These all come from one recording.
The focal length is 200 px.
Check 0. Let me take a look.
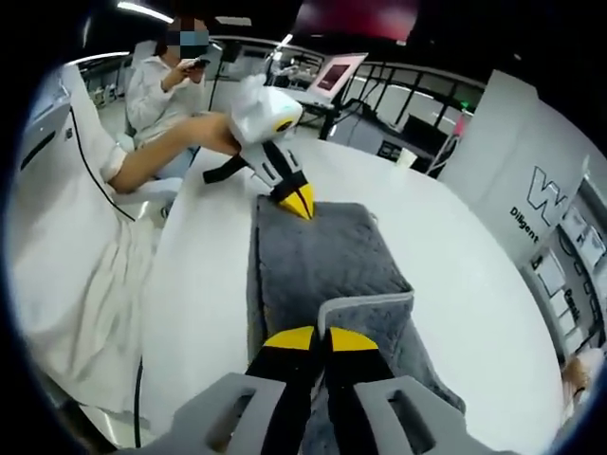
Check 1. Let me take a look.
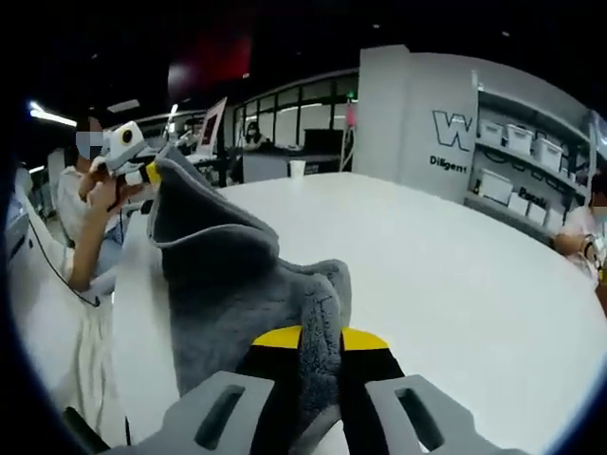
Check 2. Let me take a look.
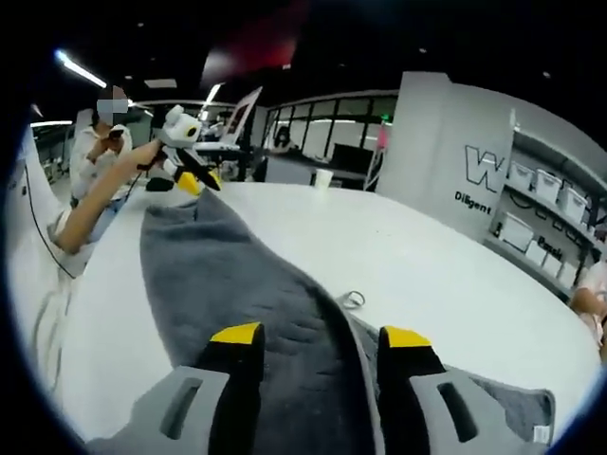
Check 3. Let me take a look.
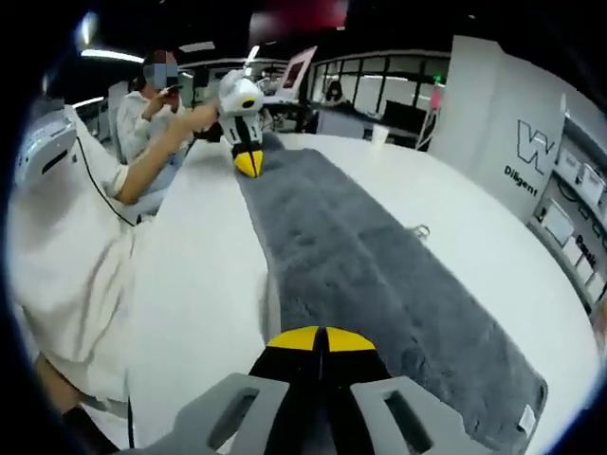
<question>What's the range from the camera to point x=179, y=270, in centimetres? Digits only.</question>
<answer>17</answer>
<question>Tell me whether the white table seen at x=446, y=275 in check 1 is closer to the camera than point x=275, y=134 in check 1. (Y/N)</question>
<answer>Y.</answer>
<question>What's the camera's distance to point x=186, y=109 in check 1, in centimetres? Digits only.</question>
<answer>393</answer>
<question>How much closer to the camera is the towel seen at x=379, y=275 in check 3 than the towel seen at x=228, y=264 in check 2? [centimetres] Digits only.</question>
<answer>3</answer>
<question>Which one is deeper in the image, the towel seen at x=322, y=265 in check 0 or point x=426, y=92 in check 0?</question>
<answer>point x=426, y=92 in check 0</answer>
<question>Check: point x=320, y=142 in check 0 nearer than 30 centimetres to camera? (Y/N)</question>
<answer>N.</answer>
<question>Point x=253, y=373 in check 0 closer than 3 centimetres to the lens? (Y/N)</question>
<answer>N.</answer>
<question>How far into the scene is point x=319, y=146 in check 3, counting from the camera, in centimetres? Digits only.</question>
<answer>58</answer>
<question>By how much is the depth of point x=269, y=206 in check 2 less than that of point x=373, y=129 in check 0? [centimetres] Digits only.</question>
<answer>156</answer>
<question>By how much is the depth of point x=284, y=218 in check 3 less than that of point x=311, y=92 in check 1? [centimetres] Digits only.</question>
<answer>339</answer>
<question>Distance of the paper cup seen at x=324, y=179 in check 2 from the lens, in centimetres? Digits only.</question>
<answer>83</answer>
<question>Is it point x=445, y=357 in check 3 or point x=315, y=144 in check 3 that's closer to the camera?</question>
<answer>point x=445, y=357 in check 3</answer>
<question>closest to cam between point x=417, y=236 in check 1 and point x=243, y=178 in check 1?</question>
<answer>point x=417, y=236 in check 1</answer>
